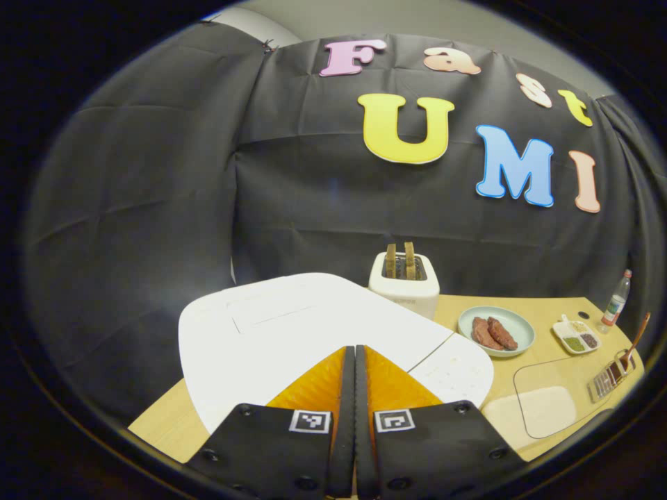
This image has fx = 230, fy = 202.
- larger camera distance the white toaster located at <402, 285> or the spot at pixel <210, 288>: the spot at pixel <210, 288>
- the spot at pixel <224, 184> depth from viewpoint: 86.2 centimeters
- greater camera distance (the spot at pixel <470, 254>, the spot at pixel <294, 176>): the spot at pixel <294, 176>
- the spot at pixel <420, 98> range from camera: 59.7 centimeters
- straight-line distance the white toaster located at <402, 285> to the spot at pixel <224, 184>: 86.5 centimeters
